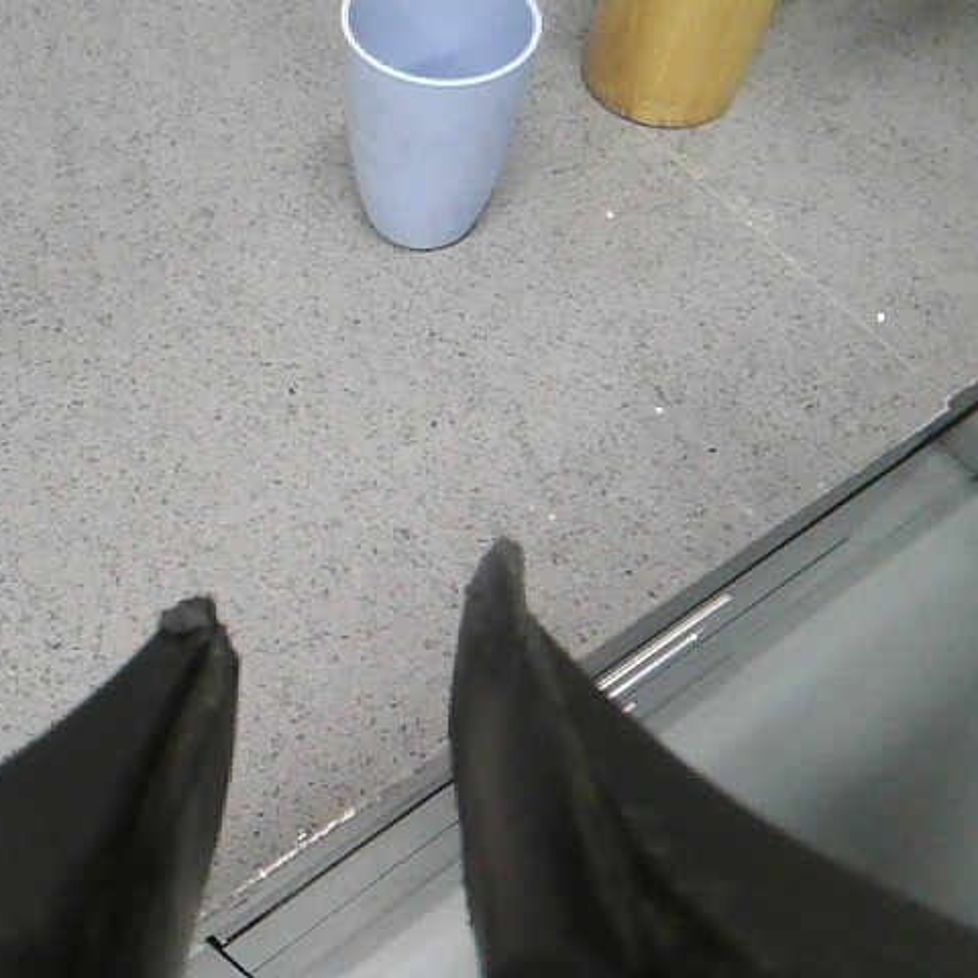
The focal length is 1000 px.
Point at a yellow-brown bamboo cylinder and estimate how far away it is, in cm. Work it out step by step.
Location: (667, 60)
Edges: (585, 63), (750, 63)
Apparent size = 750 − 585 = 165 px
Real size ≈ 8.0 cm
Distance = focal length × real size / apparent size = 1000 × 8.0 / 165 = 48.5 cm
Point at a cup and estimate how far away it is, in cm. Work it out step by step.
Location: (435, 184)
Edges: (349, 124), (516, 124)
Apparent size = 516 − 349 = 167 px
Real size ≈ 6.8 cm
Distance = focal length × real size / apparent size = 1000 × 6.8 / 167 = 40.7 cm
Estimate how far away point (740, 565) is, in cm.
40.4
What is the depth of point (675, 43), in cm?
47.5
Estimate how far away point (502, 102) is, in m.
0.389
